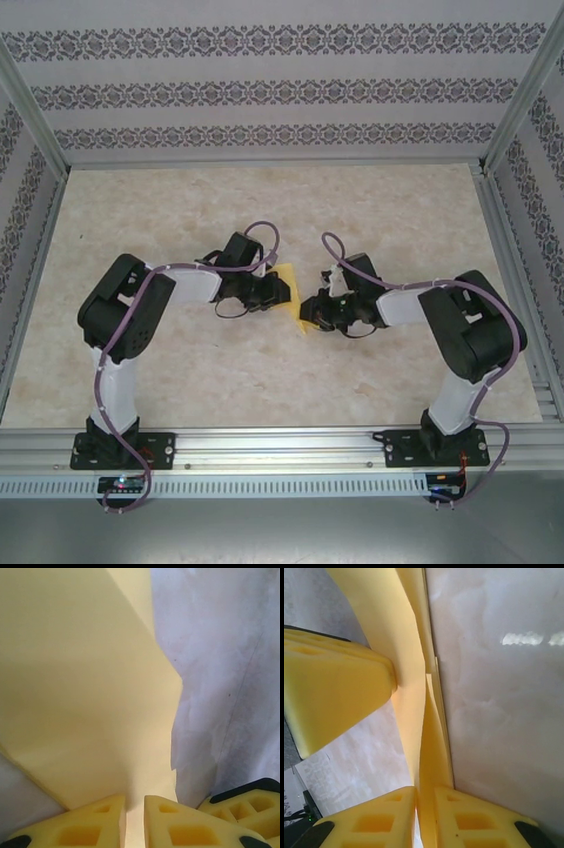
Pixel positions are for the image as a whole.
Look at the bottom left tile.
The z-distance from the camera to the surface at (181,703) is 112 millimeters.
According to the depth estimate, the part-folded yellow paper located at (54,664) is 65 millimeters from the camera.
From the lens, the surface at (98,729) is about 79 millimeters away.
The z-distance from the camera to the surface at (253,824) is 112 millimeters.
